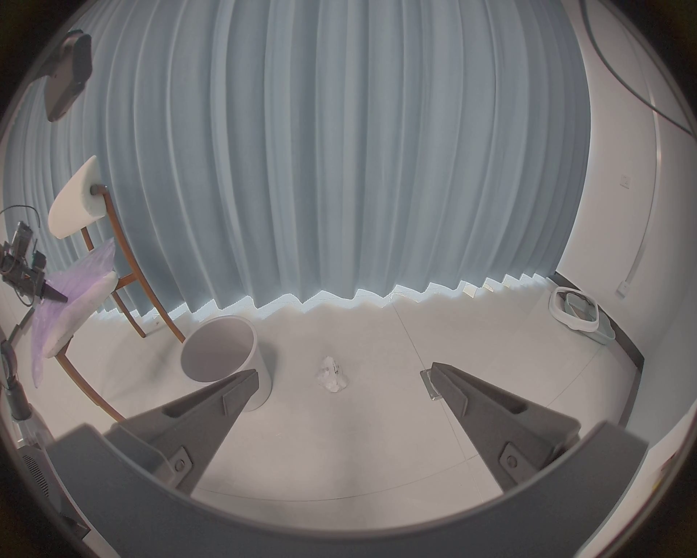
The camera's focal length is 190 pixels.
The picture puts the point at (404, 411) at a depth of 492 mm.
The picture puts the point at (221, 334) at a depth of 509 mm.
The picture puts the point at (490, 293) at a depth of 967 mm.
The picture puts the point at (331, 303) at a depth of 929 mm.
